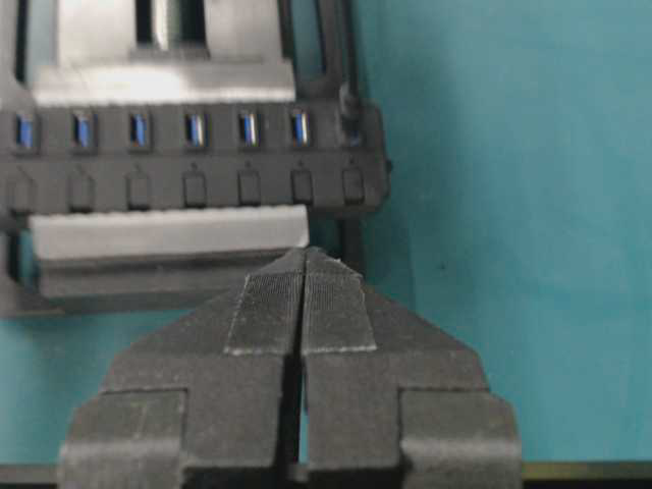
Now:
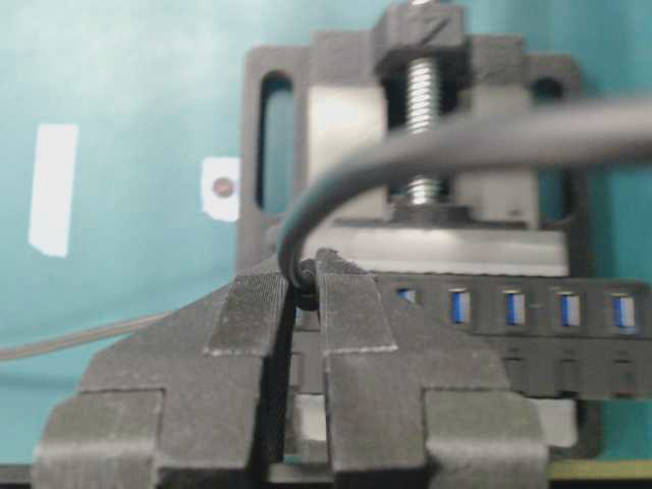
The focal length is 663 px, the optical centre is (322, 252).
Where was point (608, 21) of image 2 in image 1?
out of view
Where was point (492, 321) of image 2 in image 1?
[227, 141]
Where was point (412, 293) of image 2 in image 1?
[148, 119]
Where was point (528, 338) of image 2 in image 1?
[261, 155]
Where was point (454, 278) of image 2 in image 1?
[190, 107]
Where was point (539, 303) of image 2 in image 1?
[271, 124]
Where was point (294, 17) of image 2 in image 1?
out of view
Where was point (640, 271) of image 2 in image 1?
[395, 129]
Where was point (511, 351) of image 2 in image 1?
[247, 167]
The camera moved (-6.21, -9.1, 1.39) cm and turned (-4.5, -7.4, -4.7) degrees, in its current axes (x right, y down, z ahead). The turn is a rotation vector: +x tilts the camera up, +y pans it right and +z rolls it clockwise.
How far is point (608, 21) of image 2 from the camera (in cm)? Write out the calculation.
Same point in image 1: out of view, so can't triangulate
Estimated depth: about 32.5 cm
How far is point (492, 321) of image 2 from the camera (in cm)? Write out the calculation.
Same point in image 1: (227, 141)
Lens distortion: small
Corrected for the turn = (227, 141) rotated by (4.5, 7.4, 4.7) degrees = (324, 84)
Shift in y = 84 - 321 = -237 px
Pixels from centre = 84 - 252 = -168 px
Depth = (focal length * move down - pixels from centre * move ahead) / shift = (663 * (-9.1) - (-168) * 1.39) / (-237) = (-6033.3 - (-233.52)) / (-237) = -5799.78 / (-237) = 24.5 cm
